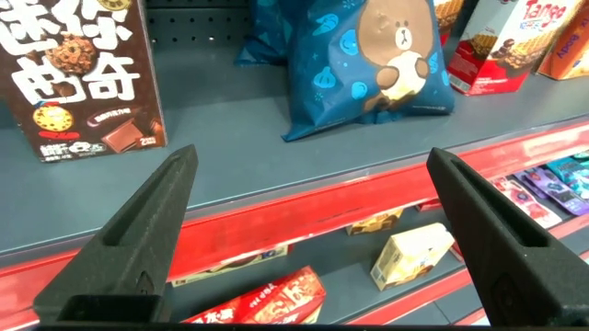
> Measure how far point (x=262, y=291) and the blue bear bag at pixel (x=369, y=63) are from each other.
0.389 meters
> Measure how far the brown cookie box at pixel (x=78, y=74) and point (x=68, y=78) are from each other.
0.006 meters
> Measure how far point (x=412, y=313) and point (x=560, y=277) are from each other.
0.719 meters
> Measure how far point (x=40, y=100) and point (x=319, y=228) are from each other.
0.215 meters
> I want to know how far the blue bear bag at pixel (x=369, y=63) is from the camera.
0.260 meters
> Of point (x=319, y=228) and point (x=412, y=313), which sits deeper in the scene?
point (x=412, y=313)
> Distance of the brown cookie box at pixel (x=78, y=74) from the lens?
0.193 meters
